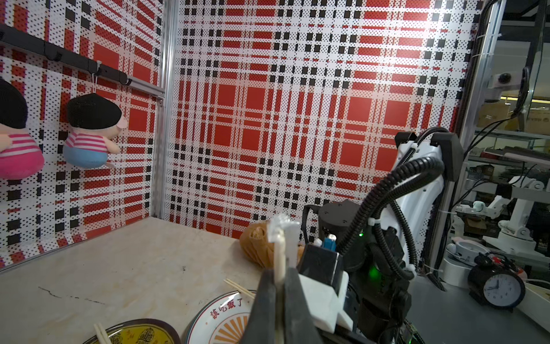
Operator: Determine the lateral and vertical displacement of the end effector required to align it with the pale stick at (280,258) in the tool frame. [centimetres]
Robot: 0.1 to the right, 1.9 up
